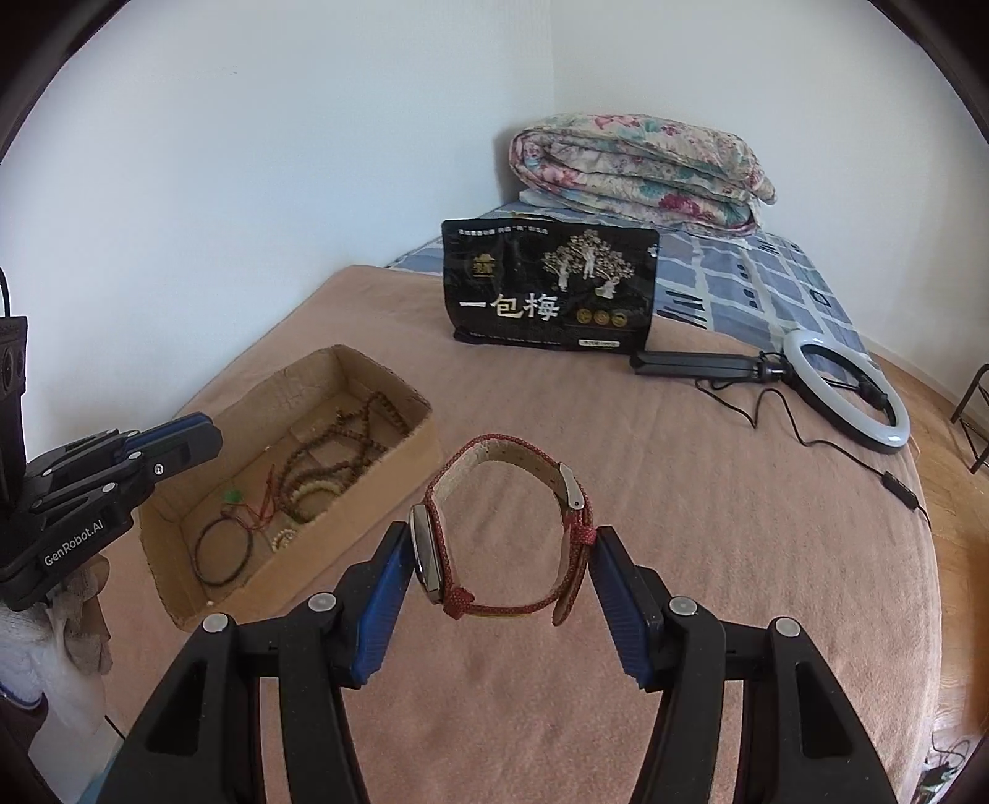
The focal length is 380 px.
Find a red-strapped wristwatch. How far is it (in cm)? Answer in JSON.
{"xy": [434, 568], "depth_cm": 10.0}
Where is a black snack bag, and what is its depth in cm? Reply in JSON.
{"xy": [544, 283], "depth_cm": 39.3}
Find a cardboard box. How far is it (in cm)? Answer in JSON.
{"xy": [293, 406], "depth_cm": 34.9}
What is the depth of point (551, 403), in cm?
37.2
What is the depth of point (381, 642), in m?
0.078
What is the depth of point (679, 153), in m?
0.687
